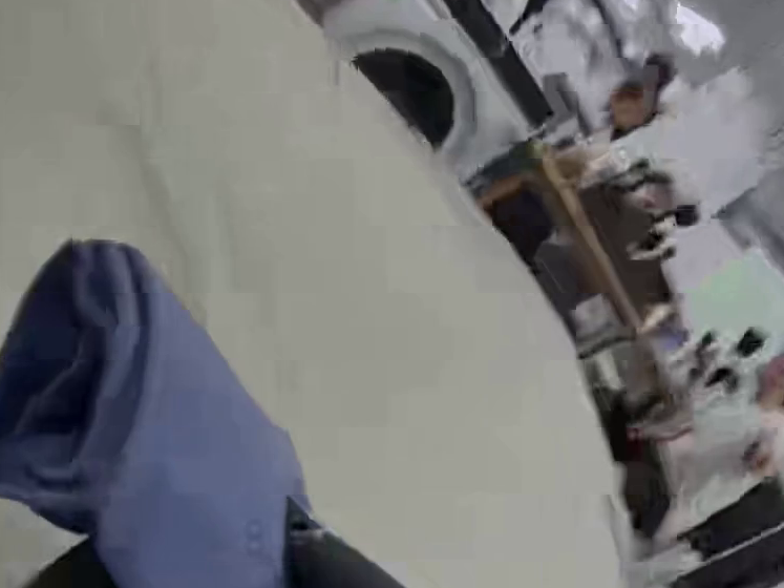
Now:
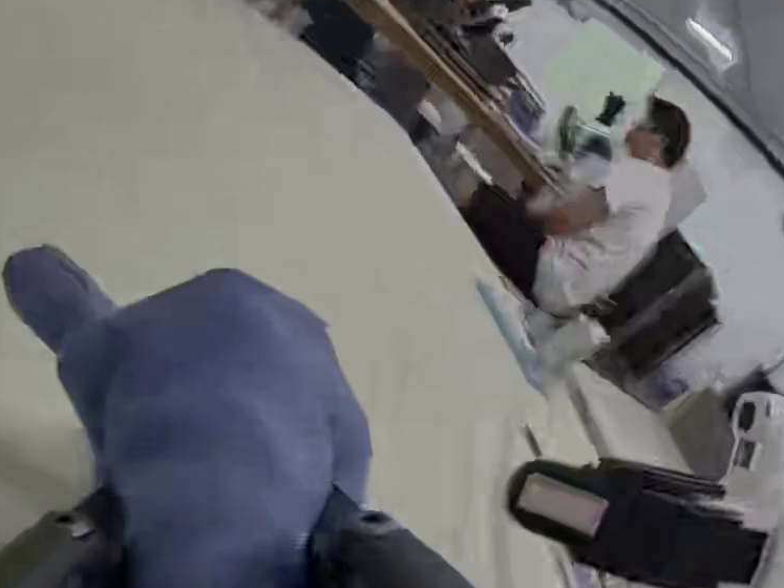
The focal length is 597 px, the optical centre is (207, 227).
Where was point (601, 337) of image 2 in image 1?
[693, 565]
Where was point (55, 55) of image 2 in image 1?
[381, 248]
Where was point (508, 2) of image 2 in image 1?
[677, 216]
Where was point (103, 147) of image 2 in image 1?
[411, 338]
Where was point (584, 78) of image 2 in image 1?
[730, 305]
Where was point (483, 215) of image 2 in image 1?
[616, 427]
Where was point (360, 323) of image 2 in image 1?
[533, 510]
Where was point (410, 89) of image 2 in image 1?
[574, 290]
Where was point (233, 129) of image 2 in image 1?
[473, 330]
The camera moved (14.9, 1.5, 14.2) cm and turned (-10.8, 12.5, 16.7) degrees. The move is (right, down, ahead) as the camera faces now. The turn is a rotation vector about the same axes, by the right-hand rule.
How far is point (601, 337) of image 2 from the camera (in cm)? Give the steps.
Same point in image 1: (693, 565)
Lens distortion: too large to triangulate
Depth: about 81.8 cm
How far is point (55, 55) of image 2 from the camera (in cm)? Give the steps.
Same point in image 1: (381, 248)
Lens distortion: too large to triangulate
Depth: about 44.9 cm
